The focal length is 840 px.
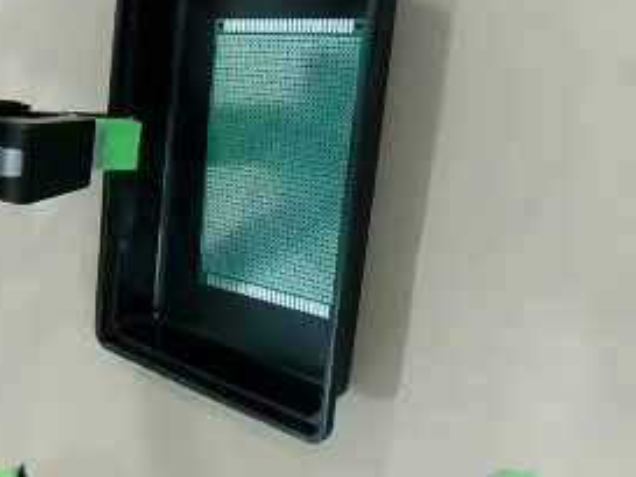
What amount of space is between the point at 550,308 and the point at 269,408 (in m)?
0.12

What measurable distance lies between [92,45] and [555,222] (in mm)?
254

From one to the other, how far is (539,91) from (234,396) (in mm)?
170

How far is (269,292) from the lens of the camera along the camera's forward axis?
0.35 metres

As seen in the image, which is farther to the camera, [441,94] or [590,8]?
[441,94]

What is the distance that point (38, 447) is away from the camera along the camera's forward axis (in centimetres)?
47.0

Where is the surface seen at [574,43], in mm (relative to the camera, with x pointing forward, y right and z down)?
(268, 87, -66)

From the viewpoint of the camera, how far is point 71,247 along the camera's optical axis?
43.2 cm

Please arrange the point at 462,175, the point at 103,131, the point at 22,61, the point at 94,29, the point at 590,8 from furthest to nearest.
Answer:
the point at 22,61
the point at 94,29
the point at 103,131
the point at 462,175
the point at 590,8

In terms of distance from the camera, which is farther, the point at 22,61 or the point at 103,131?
the point at 22,61

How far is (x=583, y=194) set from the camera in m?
0.27

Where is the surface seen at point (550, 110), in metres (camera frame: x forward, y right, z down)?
(0.276, 0.080, -0.044)

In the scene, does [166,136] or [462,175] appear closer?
[462,175]

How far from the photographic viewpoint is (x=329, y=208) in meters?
0.33

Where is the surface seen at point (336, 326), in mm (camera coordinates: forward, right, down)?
(303, 7, 32)

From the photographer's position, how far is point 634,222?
0.861 feet

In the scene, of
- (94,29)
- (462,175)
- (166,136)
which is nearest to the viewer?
(462,175)

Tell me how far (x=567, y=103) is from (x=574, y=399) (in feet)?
0.33

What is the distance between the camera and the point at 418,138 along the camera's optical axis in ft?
1.01

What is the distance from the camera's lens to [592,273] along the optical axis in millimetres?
273

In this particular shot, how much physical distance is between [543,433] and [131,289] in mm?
198

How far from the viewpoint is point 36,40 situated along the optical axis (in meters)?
0.44

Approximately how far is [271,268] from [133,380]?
11.2cm
